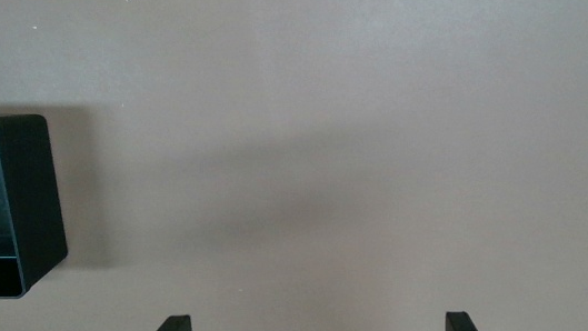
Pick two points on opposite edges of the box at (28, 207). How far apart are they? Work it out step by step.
Real size ~ 23.4 cm
Edge pixels: (28, 114), (28, 290)
Size in pixels = 290 - 114 = 176 px
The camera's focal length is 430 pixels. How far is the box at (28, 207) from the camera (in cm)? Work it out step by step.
Distance = focal length * real size / size in pixels = 430 * 23.4 / 176 = 57.2 cm
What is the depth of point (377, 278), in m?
0.657
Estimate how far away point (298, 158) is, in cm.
61.7
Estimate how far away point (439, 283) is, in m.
0.655
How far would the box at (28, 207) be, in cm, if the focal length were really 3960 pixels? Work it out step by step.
Distance = focal length * real size / size in pixels = 3960 * 23.4 / 176 = 526.5 cm
